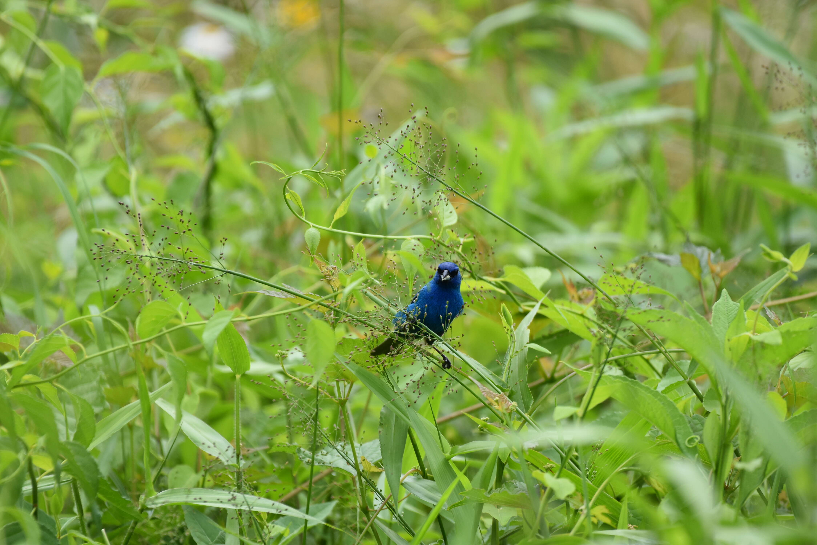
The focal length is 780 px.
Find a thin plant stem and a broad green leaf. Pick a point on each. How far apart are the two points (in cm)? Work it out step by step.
Thin plant stem: at (238, 431), depth ≈ 64.0 cm
Broad green leaf: at (224, 502), depth ≈ 63.6 cm
Difference across the image ≈ 5.7 cm
Depth difference = 64.0 - 63.6 = 0.4 cm
Total distance = √(difference across the image² + depth difference²) = √(5.7² + 0.4²) = 5.7 cm
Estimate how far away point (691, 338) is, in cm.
56.2
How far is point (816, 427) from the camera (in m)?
0.55
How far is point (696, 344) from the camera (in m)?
0.56
